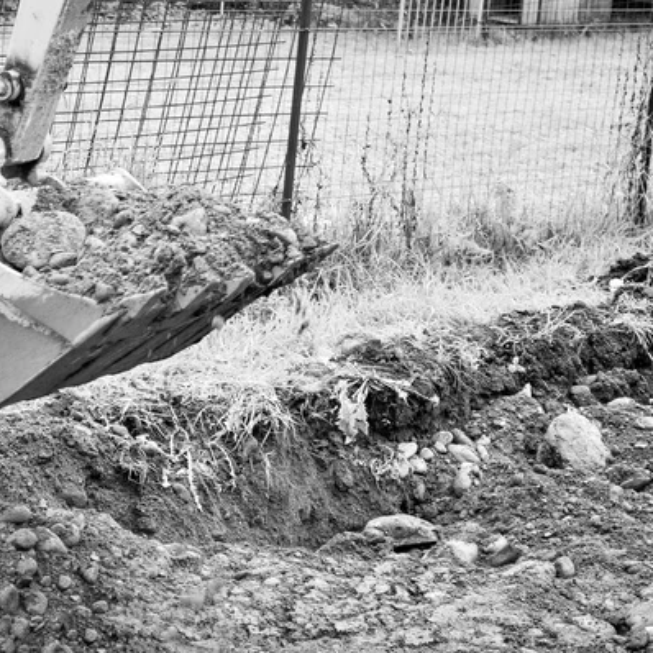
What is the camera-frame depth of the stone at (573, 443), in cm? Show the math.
Edge pixels: (557, 414), (599, 469)
Real size parallel to the image plane ~ 24.6 cm
Size in pixels = sqrt((599 - 557)**2 + (469 - 414)**2) = 69 px
Focal length ~ 1410 px
Depth = focal length * real size / size in pixels = 1410 * 24.6 / 69 = 502.7 cm
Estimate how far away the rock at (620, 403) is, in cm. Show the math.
Edge pixels: (606, 404), (637, 402)
Real size parallel to the image plane ~ 11.8 cm
Size in pixels = sqrt((637 - 606)**2 + (404 - 402)**2) = 31 px
Depth = focal length * real size / size in pixels = 1410 * 11.8 / 31 = 536.7 cm
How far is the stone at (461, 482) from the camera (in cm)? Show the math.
Edge pixels: (470, 464), (457, 496)
Real size parallel to the image plane ~ 11.7 cm
Size in pixels = sqrt((470 - 457)**2 + (496 - 464)**2) = 35 px
Depth = focal length * real size / size in pixels = 1410 * 11.7 / 35 = 471.3 cm
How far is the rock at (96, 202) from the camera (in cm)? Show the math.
Edge pixels: (73, 204), (118, 204)
Real size parallel to the image plane ~ 11.2 cm
Size in pixels = 118 - 73 = 45 px
Depth = focal length * real size / size in pixels = 1410 * 11.2 / 45 = 350.9 cm
